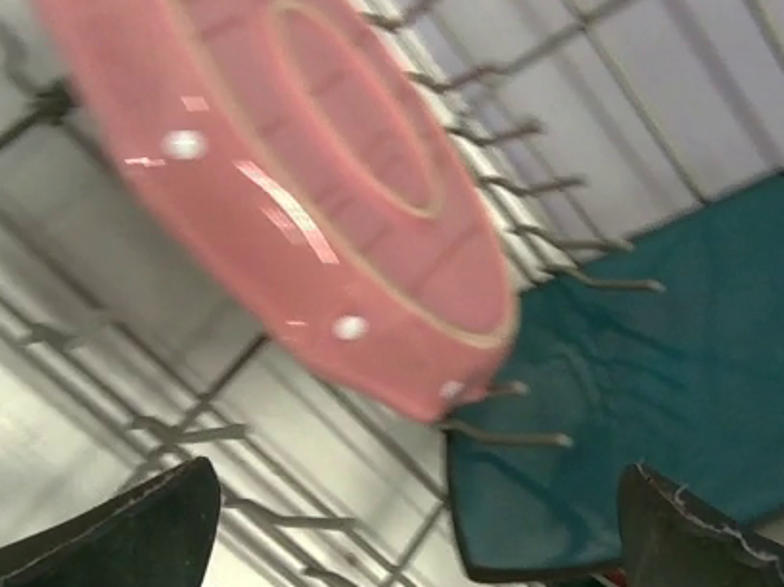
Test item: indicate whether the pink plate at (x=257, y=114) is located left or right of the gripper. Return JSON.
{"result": "left"}
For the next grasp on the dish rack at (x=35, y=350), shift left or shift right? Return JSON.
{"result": "left"}
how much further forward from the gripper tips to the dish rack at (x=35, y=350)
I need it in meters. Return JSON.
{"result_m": 0.104}
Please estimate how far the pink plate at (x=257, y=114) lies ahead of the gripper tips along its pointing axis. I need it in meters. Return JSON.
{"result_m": 0.077}
